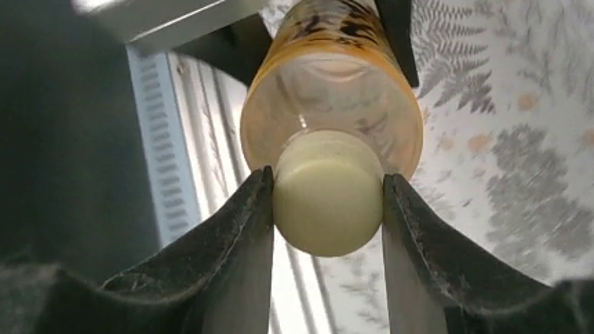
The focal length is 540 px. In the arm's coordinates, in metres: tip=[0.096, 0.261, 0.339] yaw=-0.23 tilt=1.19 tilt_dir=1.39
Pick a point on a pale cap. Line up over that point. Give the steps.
Pale cap: at (324, 192)
Spot straight below the gripper: (331, 182)
Gap right in the picture ~ 0.001 m
Gap up in the picture ~ -0.007 m
Picture right, in the arm's axes = (cos(yaw), sin(yaw)) = (cos(-0.23), sin(-0.23)) = (0.974, -0.228)
Picture up, in the arm's axes = (-sin(yaw), cos(yaw)) = (0.228, 0.974)
Move = gap right * picture right + gap up * picture up = 0.001 * (0.974, -0.228) + (-0.007) * (0.228, 0.974) = (-0.001, -0.007) m
Goal = tip + move = (0.096, 0.261) + (-0.001, -0.007) = (0.095, 0.254) m
Length of the move = sqrt((-0.001)**2 + (-0.007)**2) = 0.007 m
Lined up already (within 0.02 m)? 0.007 < 0.02, so yes
